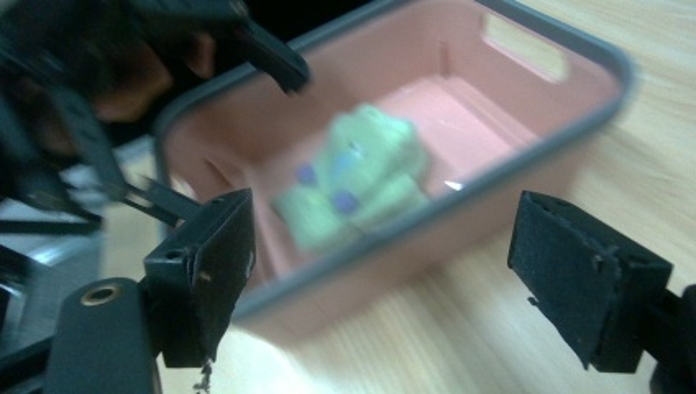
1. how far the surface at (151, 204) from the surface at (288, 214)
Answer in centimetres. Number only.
10.0
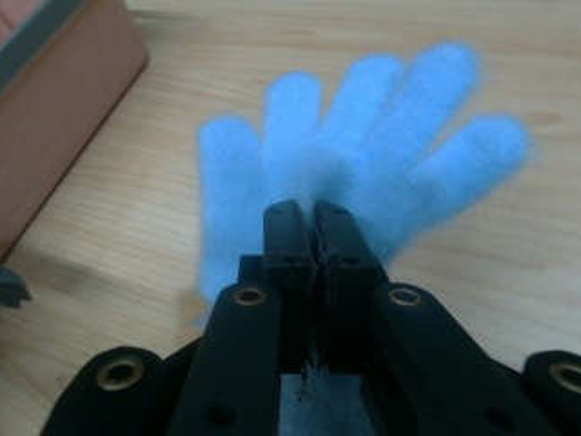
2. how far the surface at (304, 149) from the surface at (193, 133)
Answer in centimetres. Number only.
16.0
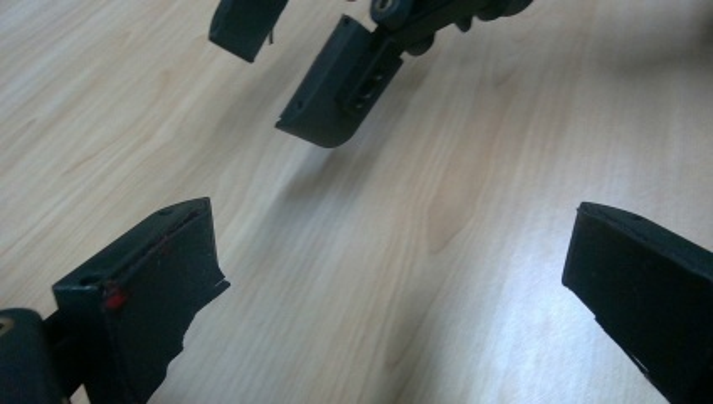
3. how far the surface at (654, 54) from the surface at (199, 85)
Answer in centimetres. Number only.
31.5
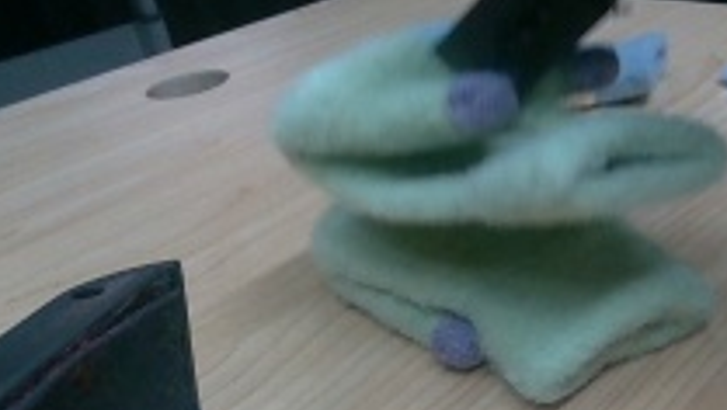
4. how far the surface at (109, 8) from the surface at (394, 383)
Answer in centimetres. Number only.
169.7
